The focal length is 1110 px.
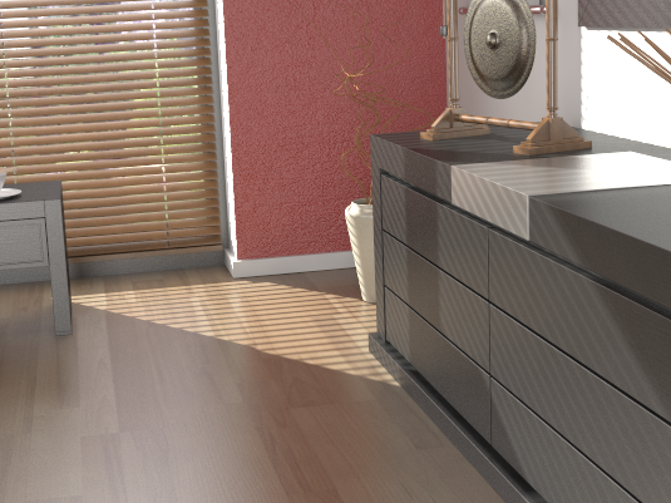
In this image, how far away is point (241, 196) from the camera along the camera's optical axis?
156 inches

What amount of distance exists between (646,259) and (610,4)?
134 cm

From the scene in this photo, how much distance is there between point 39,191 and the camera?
3443 mm

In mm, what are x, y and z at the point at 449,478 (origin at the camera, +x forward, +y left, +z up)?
(2301, -227, -457)

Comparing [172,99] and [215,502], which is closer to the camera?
[215,502]

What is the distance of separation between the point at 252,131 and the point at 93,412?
1492 millimetres

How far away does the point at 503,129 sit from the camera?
2.95 m

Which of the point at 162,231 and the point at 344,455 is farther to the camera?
the point at 162,231

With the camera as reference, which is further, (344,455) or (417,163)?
(417,163)

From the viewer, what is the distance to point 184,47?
13.0ft

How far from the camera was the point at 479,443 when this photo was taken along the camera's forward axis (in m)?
2.35

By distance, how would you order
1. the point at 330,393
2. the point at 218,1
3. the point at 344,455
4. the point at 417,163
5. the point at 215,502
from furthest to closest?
the point at 218,1 > the point at 330,393 > the point at 417,163 > the point at 344,455 > the point at 215,502

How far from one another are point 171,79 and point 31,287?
0.91 metres

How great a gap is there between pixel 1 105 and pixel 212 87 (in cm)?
77

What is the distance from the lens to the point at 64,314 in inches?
132

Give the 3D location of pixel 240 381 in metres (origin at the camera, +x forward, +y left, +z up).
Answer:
(2.91, 0.25, -0.34)

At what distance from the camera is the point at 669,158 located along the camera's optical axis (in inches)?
92.3

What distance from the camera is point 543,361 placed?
1996 mm

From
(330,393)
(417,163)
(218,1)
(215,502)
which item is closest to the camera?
(215,502)

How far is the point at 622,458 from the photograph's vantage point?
1.74m

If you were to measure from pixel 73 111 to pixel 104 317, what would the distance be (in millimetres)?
841

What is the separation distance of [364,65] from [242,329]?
1145 millimetres

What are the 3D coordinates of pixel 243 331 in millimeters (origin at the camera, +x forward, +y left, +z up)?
(3347, 276, -241)
